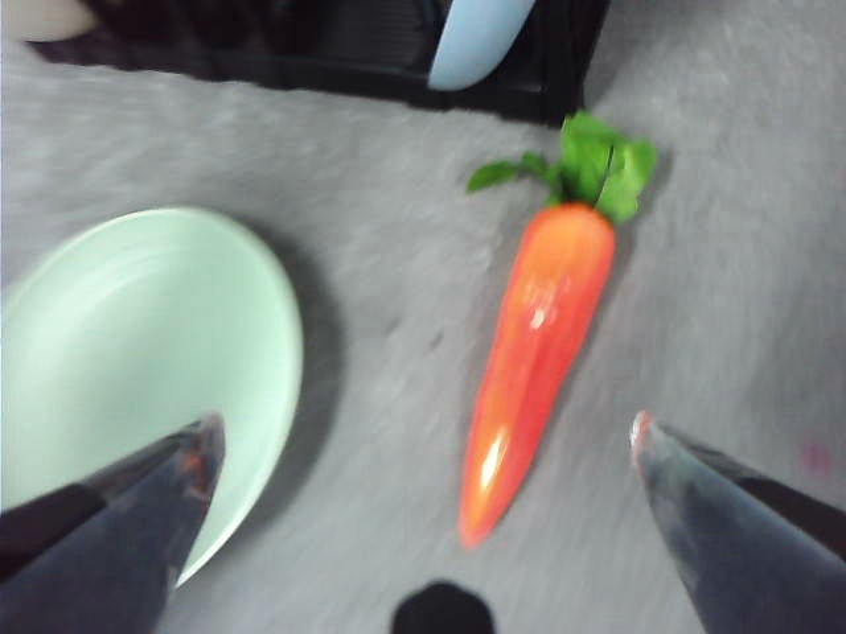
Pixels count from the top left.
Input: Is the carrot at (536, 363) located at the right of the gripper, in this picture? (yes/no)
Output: yes
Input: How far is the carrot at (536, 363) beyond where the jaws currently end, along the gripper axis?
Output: 10.1cm
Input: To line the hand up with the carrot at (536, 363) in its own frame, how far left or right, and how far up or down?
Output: right 4.2cm and down 3.3cm
